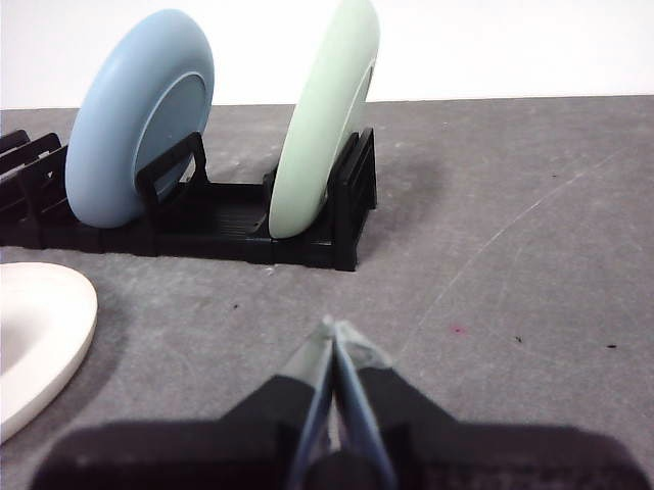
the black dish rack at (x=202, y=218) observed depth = 0.452 m.
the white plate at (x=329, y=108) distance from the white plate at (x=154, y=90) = 0.145 m.
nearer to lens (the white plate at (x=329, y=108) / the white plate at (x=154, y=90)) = The white plate at (x=329, y=108).
